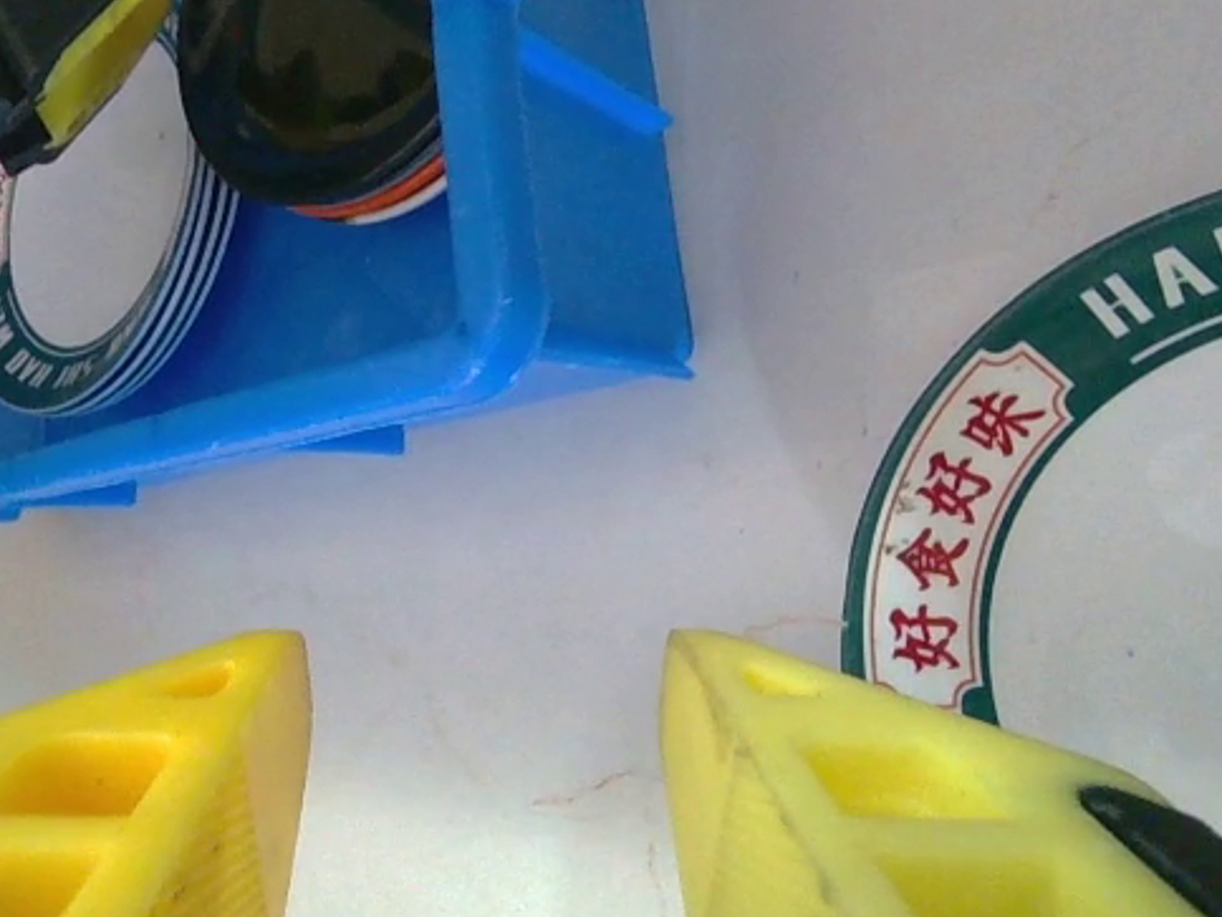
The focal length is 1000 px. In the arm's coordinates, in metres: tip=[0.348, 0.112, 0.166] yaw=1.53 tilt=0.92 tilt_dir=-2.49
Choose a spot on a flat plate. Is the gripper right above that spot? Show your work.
Flat plate: at (87, 314)
Going straight down, the gripper lands at: (926, 595)
Error right in the picture ≈ -0.300 m
Error up in the picture ≈ 0.093 m
Picture right, in the arm's axes = (cos(yaw), sin(yaw)) = (cos(1.53), sin(1.53)) = (0.041, 0.999)
Picture up, in the arm's axes = (-sin(yaw), cos(yaw)) = (-0.999, 0.041)
Move = error right * picture right + error up * picture up = -0.300 * (0.041, 0.999) + 0.093 * (-0.999, 0.041) = (-0.105, -0.296) m
Target = tip + move = (0.348, 0.112) + (-0.105, -0.296) = (0.243, -0.184) m
Distance to move = sqrt((-0.105)^2 + (-0.296)^2) = 0.314 m
Lined up (within 0.02 m)? 0.314 >= 0.02, so no
